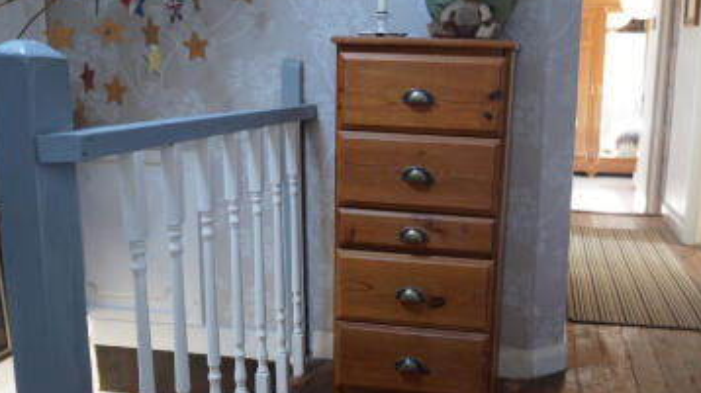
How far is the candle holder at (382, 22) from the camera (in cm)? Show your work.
Opposite edges: (357, 33), (407, 33)
Real span: about 14.7 cm
Span in pixels = 407 - 357 = 50 px
Focal length: about 700 px
Depth = focal length * real span / span in pixels = 700 * 14.7 / 50 = 205.8 cm
